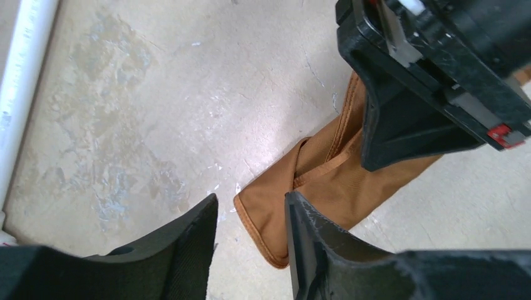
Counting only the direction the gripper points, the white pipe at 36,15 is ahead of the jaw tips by 7.6in.
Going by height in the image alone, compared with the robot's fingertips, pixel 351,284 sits lower.
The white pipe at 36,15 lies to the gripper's left.
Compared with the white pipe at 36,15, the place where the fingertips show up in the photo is lower.
